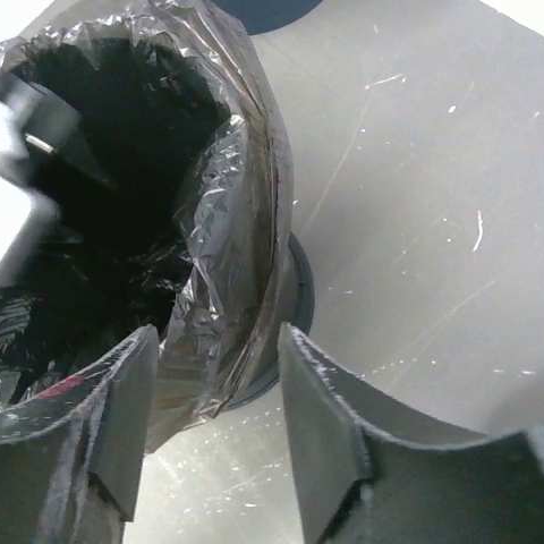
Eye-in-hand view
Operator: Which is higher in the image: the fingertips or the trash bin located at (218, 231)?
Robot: The trash bin located at (218, 231)
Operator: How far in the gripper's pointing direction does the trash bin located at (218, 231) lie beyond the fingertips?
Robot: Approx. 5.6 centimetres
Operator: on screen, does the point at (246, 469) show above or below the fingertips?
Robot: Below
